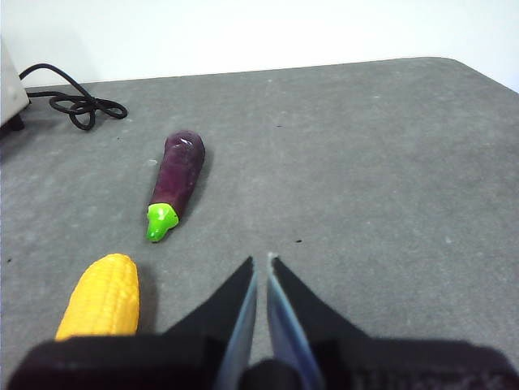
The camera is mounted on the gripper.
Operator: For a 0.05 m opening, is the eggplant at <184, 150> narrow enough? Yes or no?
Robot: Yes.
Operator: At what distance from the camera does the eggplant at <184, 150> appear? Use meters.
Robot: 0.381 m.
